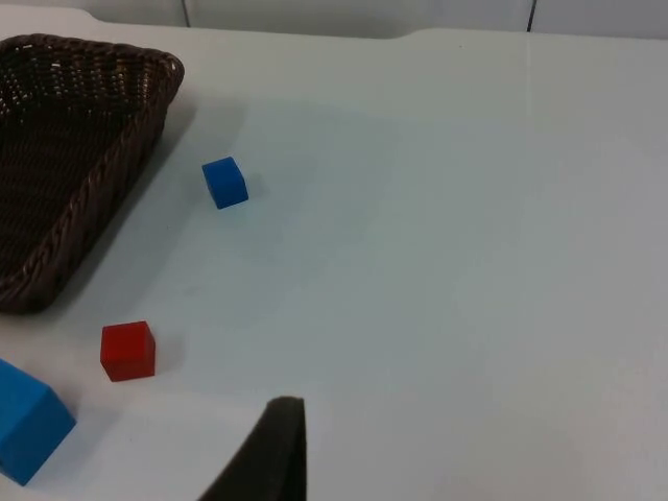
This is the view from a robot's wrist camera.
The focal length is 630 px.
What's the actual width across the red block in cm?
3.6 centimetres
